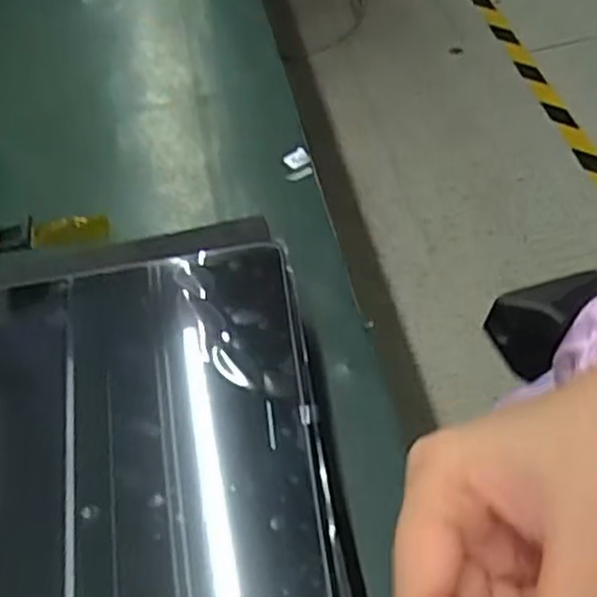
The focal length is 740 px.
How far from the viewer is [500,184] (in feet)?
4.647

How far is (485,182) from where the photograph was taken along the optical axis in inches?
56.48

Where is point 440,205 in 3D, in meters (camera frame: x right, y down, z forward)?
(0.273, -0.177, 1.381)

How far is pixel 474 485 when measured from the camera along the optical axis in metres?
0.207

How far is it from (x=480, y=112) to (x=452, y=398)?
0.799 meters

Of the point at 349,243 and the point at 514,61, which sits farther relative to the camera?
the point at 514,61

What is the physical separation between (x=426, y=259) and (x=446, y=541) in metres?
1.123

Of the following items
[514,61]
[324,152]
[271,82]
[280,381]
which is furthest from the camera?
[514,61]

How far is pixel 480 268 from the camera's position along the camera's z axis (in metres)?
1.291

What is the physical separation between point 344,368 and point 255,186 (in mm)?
127

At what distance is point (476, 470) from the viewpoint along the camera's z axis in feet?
0.682

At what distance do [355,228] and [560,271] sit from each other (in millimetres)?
386

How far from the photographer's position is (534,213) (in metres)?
1.362

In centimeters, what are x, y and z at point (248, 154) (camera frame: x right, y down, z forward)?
(-2.4, -7.4, 38.7)

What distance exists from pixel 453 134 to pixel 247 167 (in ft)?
4.203

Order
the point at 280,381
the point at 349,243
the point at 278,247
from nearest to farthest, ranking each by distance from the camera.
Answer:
1. the point at 280,381
2. the point at 278,247
3. the point at 349,243

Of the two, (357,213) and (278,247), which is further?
(357,213)

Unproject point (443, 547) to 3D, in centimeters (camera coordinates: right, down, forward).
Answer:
(4.1, 6.9, 20.2)

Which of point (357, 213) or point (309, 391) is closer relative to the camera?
point (309, 391)

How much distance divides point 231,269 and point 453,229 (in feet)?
3.603

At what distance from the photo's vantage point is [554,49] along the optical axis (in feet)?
5.824

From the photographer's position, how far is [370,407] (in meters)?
0.289

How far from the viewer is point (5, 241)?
0.365 metres
